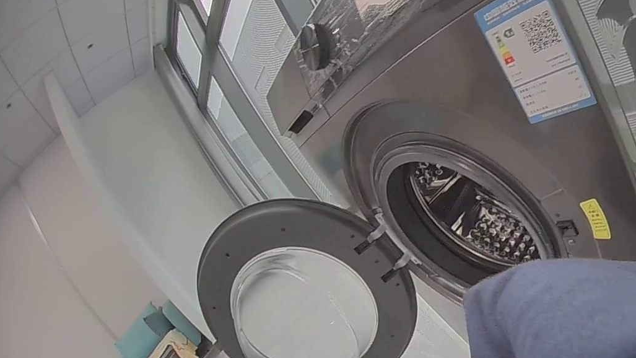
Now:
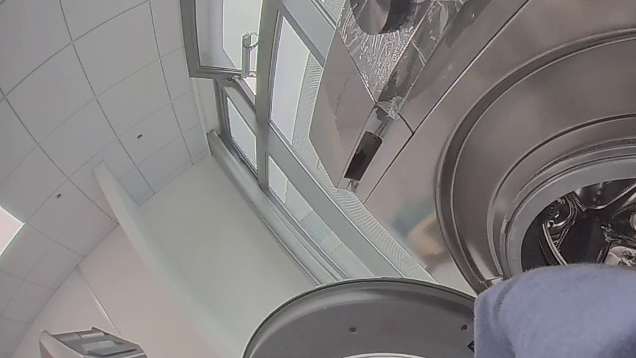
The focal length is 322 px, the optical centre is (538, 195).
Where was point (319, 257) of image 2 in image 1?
[246, 180]
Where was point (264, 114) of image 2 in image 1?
[213, 36]
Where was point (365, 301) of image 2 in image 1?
[294, 212]
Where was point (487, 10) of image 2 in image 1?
[362, 75]
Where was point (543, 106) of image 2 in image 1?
[389, 121]
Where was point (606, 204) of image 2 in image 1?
hidden
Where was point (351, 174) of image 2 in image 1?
[293, 130]
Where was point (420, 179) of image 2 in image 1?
[334, 141]
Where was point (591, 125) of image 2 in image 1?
[410, 133]
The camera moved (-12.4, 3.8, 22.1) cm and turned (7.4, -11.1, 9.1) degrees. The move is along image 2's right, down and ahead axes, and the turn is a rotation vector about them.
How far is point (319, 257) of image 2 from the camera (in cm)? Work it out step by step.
Same point in image 1: (246, 180)
Lens distortion: too large to triangulate
Estimated depth ≈ 326.6 cm
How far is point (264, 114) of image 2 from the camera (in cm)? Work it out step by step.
Same point in image 1: (213, 36)
Lens distortion: too large to triangulate
Estimated depth ≈ 209.1 cm
